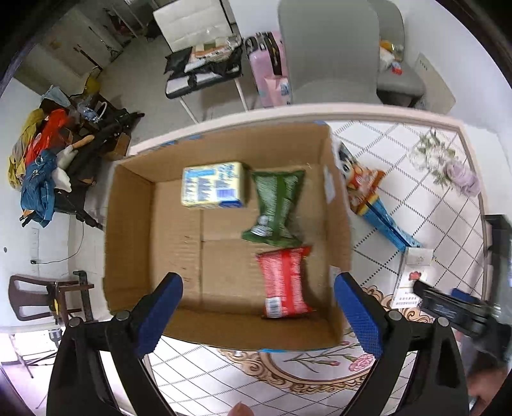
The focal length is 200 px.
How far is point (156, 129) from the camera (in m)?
1.34
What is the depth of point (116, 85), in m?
1.71
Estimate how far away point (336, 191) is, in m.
0.21
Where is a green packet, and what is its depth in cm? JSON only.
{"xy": [275, 204], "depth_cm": 25.7}
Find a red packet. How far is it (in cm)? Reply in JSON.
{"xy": [284, 282], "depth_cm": 25.4}
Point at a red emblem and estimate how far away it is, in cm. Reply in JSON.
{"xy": [415, 275], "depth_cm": 24.5}
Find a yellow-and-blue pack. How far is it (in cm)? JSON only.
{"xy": [212, 185], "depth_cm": 28.5}
